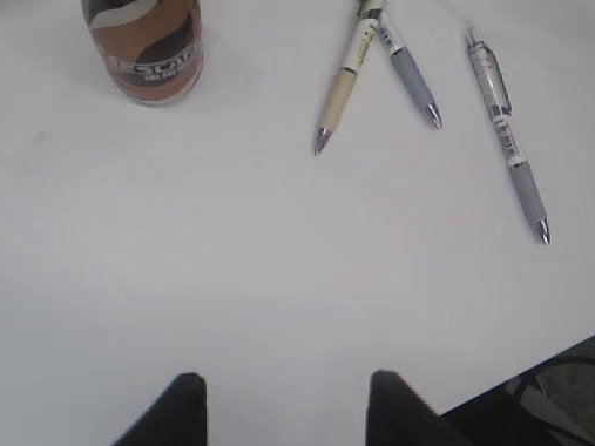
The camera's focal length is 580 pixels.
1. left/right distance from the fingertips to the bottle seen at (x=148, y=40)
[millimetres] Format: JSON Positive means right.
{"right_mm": -65}
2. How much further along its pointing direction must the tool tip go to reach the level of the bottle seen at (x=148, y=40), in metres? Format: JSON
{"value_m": 0.196}
